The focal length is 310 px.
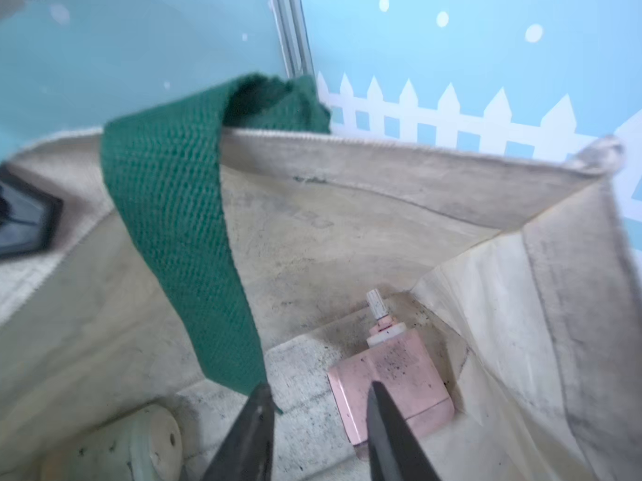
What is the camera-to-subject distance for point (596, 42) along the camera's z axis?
0.867 feet

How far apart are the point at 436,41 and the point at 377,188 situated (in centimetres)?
35.6

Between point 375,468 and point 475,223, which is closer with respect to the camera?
point 375,468

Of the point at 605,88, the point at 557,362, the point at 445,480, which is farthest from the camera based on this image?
the point at 605,88

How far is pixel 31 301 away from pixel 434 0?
0.42 m

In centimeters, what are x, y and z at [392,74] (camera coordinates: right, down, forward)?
(10.0, -21.8, 43.4)

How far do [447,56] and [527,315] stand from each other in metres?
0.35

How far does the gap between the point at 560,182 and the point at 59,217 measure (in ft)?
0.48

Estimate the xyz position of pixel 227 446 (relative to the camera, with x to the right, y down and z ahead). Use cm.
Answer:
(-2.2, 4.5, 7.4)

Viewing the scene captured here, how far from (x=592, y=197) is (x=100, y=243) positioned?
0.15 metres

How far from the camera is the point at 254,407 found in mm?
86

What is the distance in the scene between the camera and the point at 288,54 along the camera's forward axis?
531 mm

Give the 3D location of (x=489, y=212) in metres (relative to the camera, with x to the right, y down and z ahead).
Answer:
(0.051, -0.008, 0.095)

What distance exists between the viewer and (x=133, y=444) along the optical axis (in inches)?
8.78

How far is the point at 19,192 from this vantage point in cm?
9.3

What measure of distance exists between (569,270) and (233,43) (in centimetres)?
52.7

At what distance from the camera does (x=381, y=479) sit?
7.9 cm

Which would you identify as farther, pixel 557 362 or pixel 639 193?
pixel 639 193

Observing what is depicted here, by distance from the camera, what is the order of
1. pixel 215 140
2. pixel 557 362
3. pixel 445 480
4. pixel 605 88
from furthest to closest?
pixel 605 88
pixel 445 480
pixel 557 362
pixel 215 140

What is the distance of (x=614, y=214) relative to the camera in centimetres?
7.1

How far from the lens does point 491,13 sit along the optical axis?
31.0 cm

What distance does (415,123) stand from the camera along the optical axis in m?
0.44

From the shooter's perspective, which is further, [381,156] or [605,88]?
[605,88]
